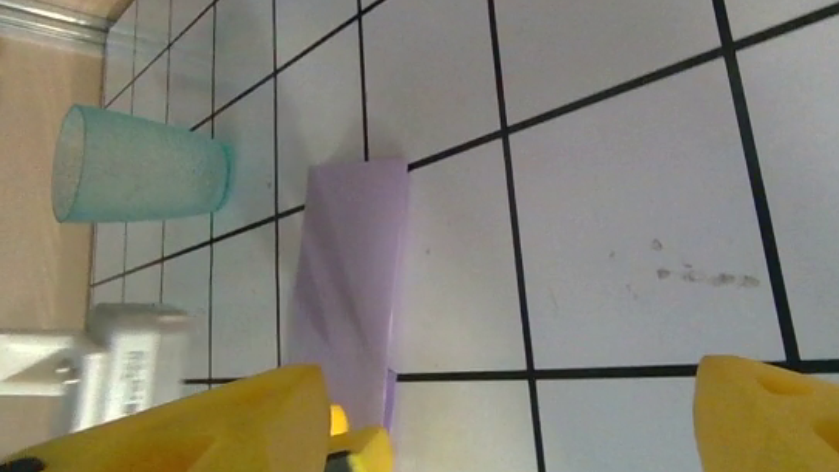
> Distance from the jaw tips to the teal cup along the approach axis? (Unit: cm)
Close to 27.5 centimetres.
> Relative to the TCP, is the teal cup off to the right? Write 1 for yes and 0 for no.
0
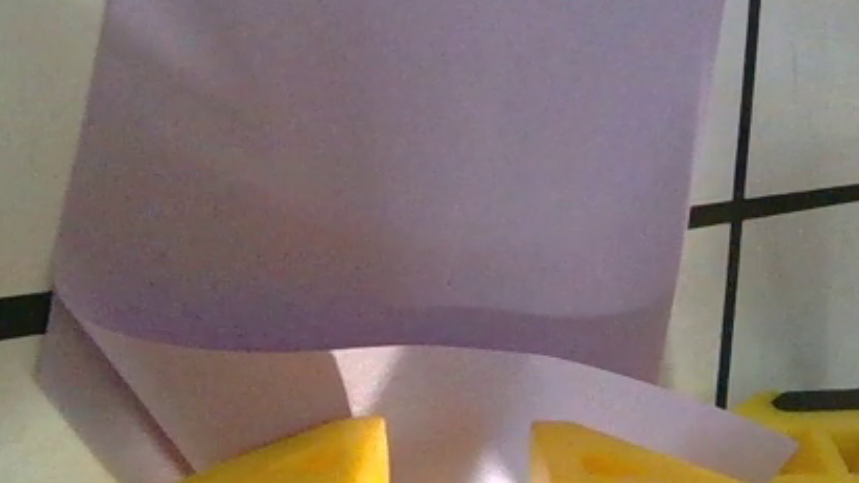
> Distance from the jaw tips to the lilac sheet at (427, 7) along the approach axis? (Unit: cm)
Close to 3.1 centimetres.
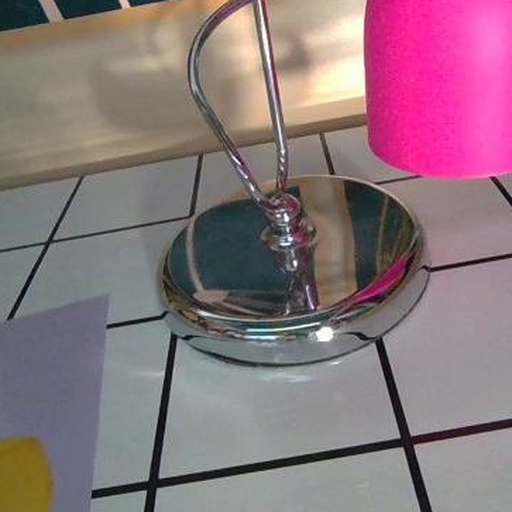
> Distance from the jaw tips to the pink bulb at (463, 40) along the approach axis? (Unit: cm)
Close to 13.4 centimetres.
